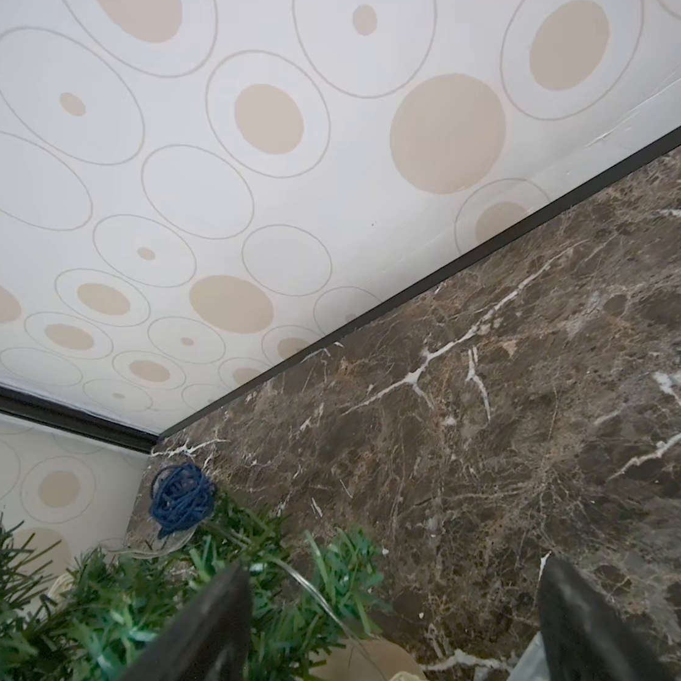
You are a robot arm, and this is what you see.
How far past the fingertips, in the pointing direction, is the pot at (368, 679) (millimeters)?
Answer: 84 millimeters.
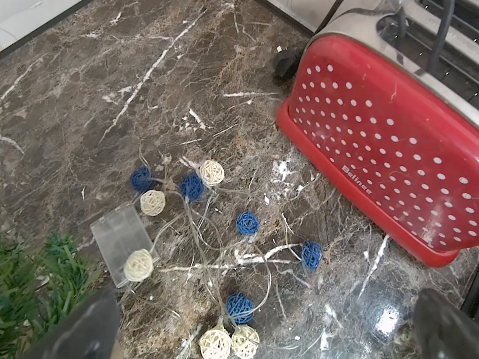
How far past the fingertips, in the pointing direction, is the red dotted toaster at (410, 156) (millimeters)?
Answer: 171 millimeters.
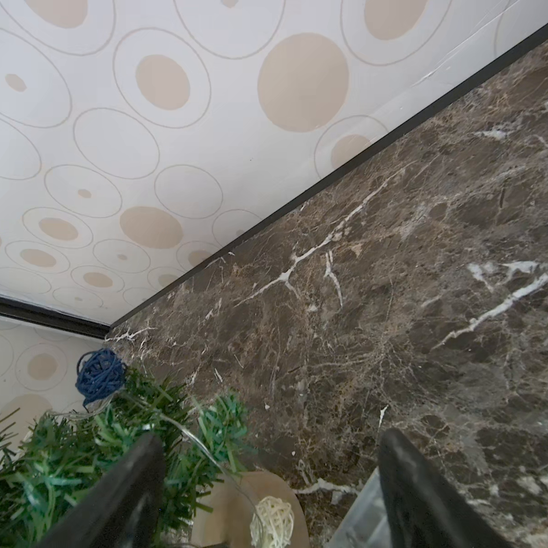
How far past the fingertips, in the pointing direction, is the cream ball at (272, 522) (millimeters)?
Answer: 45 millimeters.
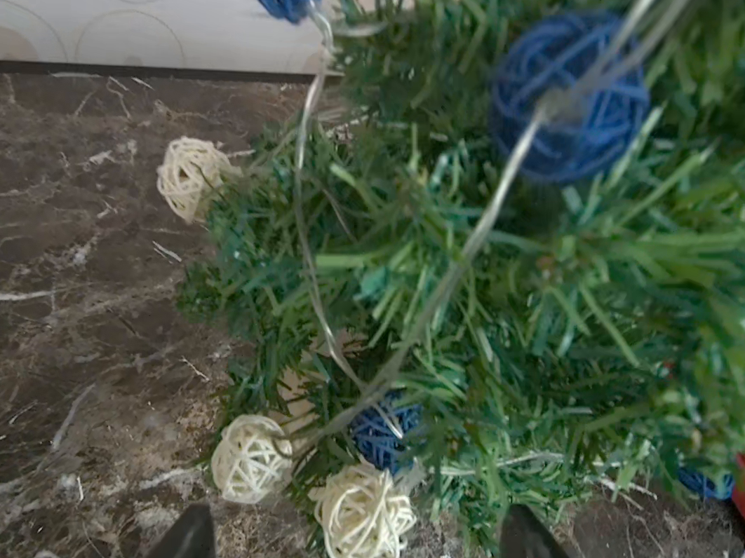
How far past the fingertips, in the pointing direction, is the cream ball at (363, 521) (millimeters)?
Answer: 36 millimeters.
